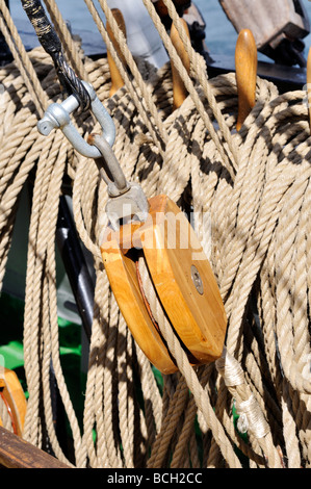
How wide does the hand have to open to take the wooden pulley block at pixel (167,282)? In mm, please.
Approximately 111mm.

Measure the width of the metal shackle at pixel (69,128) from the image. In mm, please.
Probably around 67mm.

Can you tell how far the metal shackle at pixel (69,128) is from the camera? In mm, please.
The depth is 937mm.

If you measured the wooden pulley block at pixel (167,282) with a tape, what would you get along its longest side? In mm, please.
Around 192mm long.

